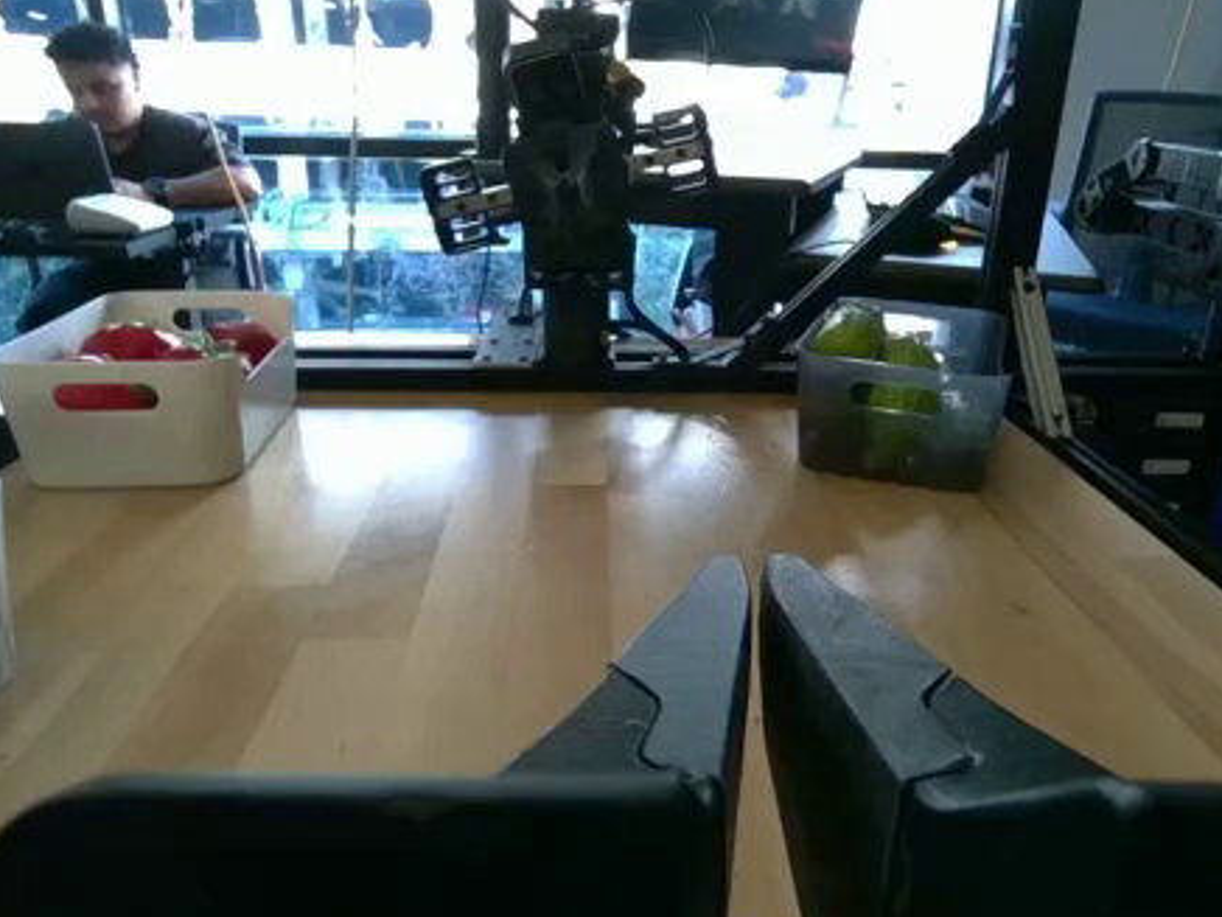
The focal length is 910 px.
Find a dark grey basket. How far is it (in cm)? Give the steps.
Position in the image: (926, 450)
Endpoints: (799, 382), (1005, 404)
Span in the image = √((1005 − 799)² + (404 − 382)²) = 207 px
Real span ≈ 13.2 cm
Depth = focal length × real span / span in the image = 910 × 13.2 / 207 = 58.0 cm
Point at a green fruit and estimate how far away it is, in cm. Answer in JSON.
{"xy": [850, 337], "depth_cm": 65.8}
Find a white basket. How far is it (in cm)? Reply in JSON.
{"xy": [183, 441], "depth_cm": 55.6}
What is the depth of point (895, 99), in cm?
352.3
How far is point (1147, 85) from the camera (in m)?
3.313
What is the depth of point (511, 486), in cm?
59.0
